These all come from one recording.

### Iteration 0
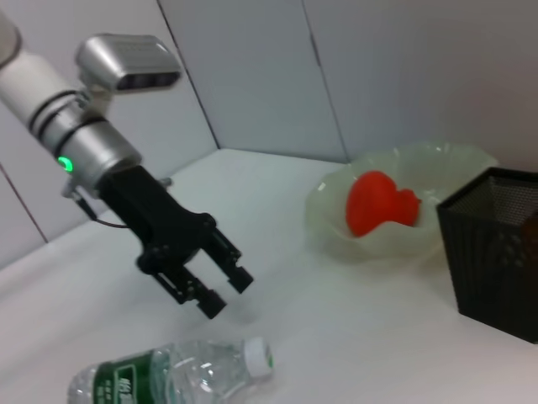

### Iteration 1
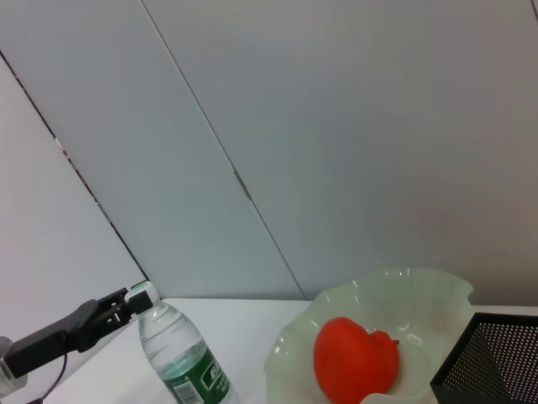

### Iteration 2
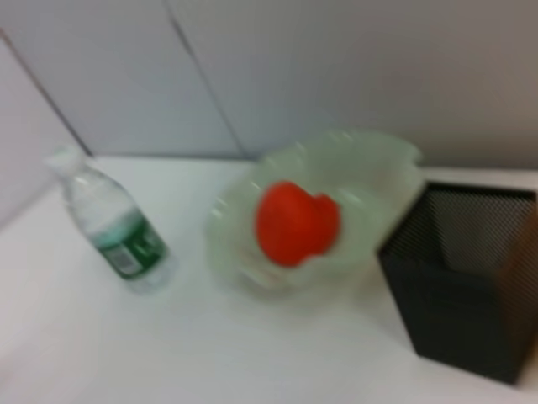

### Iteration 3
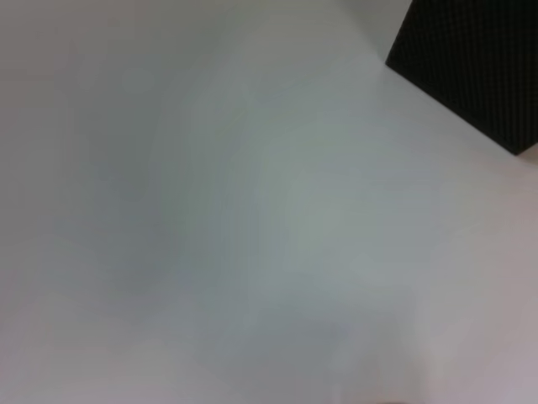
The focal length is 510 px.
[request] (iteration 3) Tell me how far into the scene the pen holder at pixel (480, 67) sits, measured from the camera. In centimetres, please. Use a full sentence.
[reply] Along the camera's viewing axis, the pen holder at pixel (480, 67) is 18.8 cm out.
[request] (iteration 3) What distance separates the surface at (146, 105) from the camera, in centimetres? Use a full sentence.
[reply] The surface at (146, 105) appears at a camera distance of 22.6 cm.
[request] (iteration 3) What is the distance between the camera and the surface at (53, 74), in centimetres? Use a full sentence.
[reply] The surface at (53, 74) has a depth from the camera of 22.9 cm.
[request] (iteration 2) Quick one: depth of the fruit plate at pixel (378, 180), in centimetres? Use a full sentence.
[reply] The fruit plate at pixel (378, 180) lies at roughly 51.5 cm from the camera.
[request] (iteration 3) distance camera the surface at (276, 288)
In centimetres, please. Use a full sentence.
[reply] Along the camera's viewing axis, the surface at (276, 288) is 21.0 cm out.
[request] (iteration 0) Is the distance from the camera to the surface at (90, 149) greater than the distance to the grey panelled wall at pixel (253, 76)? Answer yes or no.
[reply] No
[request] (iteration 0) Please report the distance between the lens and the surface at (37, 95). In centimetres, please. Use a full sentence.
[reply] Relative to the camera, the surface at (37, 95) sits at a depth of 44.9 cm.
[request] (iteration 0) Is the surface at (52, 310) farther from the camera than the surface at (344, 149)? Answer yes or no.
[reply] No
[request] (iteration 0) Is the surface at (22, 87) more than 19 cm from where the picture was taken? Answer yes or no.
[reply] Yes
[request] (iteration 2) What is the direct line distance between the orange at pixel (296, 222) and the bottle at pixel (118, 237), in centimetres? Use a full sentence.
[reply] The actual distance between the orange at pixel (296, 222) and the bottle at pixel (118, 237) is close to 18.2 cm.
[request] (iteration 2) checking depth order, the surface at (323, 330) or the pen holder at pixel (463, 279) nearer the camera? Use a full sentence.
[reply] Of the surface at (323, 330) and the pen holder at pixel (463, 279), the one in front from the camera's view is the pen holder at pixel (463, 279).
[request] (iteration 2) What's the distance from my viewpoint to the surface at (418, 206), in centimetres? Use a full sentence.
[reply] The distance between the camera and the surface at (418, 206) comes out to 33.6 cm.
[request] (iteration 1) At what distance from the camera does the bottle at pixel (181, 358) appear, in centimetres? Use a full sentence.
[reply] From the look of it, the bottle at pixel (181, 358) is 53.4 cm from the camera.
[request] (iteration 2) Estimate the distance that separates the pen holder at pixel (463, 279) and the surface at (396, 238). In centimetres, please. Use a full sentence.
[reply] Between the pen holder at pixel (463, 279) and the surface at (396, 238), the distance is 5.5 cm.
